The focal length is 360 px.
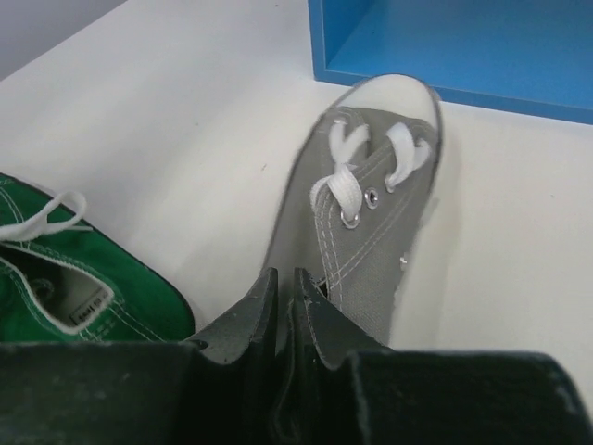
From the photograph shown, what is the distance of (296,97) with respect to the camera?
12.39 inches

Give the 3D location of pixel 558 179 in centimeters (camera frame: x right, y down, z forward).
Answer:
(16.7, -2.9, 22.9)

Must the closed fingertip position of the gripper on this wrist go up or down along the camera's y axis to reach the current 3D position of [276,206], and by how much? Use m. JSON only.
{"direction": "up", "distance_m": 0.033}

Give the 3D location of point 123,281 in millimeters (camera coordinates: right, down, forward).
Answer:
(-71, 23, 149)

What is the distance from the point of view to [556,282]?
0.189 metres

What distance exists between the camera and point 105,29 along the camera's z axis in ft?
1.493

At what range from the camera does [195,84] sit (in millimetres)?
348

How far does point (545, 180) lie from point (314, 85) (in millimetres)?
195

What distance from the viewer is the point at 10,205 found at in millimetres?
208

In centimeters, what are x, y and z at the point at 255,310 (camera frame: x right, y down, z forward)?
(-1.1, 2.3, 9.7)

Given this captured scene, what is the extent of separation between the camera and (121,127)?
12.57 inches

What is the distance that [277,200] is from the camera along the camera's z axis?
246mm

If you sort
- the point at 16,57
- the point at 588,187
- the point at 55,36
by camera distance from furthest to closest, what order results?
the point at 55,36 → the point at 16,57 → the point at 588,187

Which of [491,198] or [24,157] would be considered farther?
[24,157]

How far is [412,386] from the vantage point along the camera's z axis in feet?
0.103

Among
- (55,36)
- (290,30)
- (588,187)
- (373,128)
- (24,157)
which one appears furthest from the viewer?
(55,36)

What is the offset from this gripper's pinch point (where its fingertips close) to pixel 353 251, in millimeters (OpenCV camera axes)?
(27, -9, 2)

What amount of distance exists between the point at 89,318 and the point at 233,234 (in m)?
0.120

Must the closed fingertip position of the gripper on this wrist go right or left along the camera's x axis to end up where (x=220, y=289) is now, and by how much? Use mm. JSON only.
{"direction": "left", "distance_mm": 40}

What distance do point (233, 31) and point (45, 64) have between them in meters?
0.220

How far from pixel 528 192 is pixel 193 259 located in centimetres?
21.4

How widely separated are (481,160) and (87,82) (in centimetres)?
38.5

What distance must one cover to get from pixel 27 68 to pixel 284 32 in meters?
0.300

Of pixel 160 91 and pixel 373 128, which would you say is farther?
pixel 160 91

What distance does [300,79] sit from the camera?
13.04 inches

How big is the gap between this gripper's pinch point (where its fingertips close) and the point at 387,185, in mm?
64
